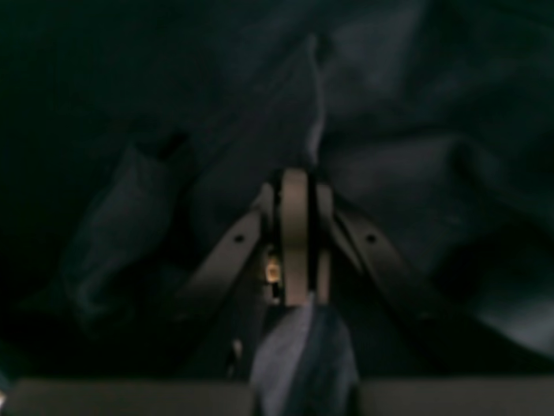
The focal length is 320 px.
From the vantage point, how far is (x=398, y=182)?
145 mm

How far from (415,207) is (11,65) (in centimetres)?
23.9

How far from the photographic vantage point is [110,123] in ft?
0.607

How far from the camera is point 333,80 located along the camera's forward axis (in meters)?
0.149

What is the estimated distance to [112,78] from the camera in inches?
7.25

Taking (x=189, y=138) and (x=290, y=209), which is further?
(x=189, y=138)

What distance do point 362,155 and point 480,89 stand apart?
6.4 cm

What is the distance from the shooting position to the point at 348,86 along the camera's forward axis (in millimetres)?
150

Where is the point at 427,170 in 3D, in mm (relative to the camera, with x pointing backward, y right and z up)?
(-142, 71, 18)

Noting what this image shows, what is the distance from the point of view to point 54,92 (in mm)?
192

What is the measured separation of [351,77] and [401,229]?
76 millimetres

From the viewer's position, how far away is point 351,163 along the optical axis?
148 mm

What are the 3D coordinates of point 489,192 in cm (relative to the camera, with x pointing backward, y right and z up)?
(-13.5, 9.6, 0.7)

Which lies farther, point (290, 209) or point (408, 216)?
point (408, 216)

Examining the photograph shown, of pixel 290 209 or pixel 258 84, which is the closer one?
pixel 290 209

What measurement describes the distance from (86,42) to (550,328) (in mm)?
270

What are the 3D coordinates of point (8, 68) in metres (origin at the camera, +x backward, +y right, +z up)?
(-0.196, -0.155, 0.081)

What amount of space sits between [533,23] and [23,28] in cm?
26.9

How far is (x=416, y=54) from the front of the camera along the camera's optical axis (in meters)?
0.146

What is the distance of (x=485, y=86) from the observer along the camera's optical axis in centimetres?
14.0

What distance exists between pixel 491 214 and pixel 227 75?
0.477 ft
